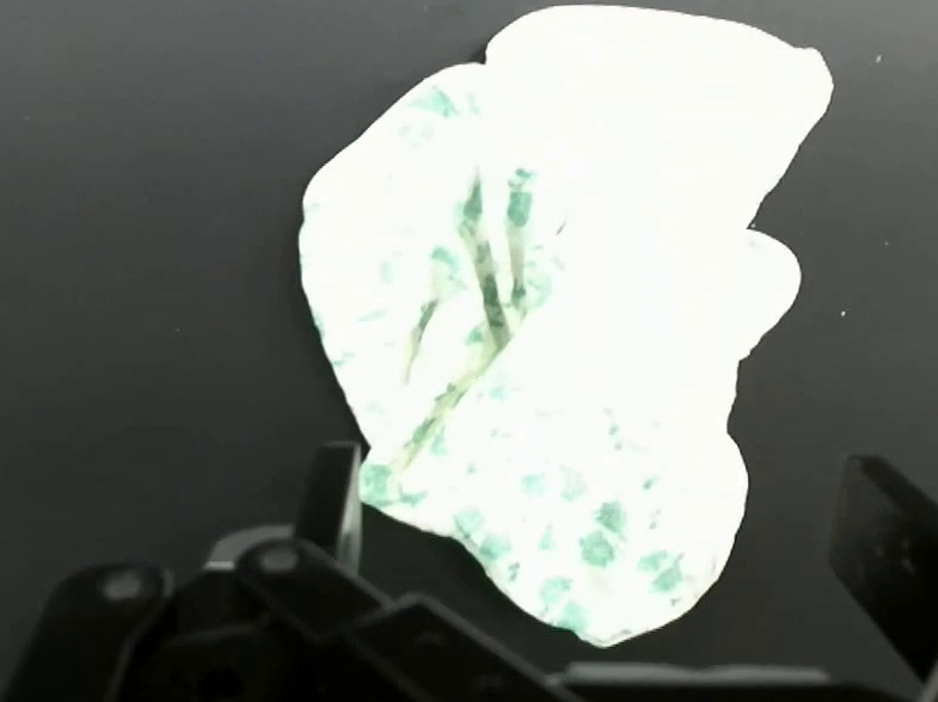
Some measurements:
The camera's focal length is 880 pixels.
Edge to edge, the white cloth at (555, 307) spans 17.1 cm.
